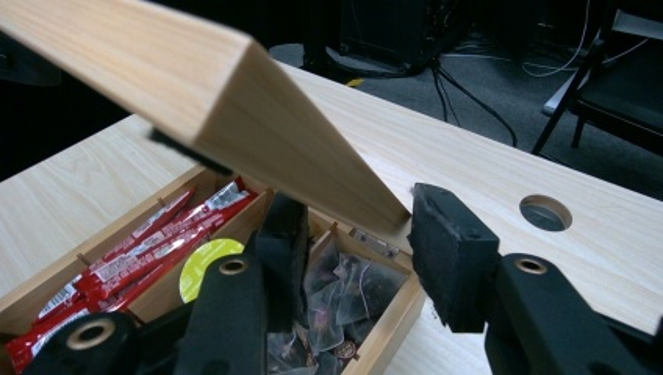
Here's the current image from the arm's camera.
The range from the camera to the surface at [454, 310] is 0.074 meters.
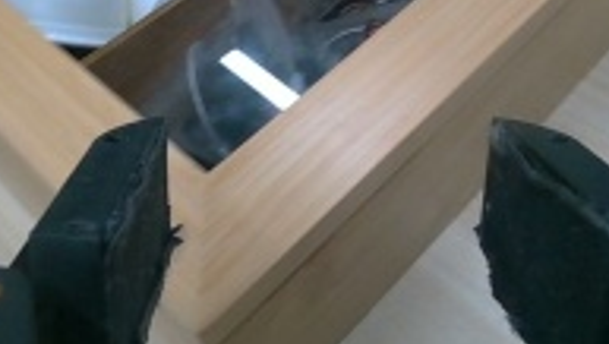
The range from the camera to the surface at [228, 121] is 0.188 meters.
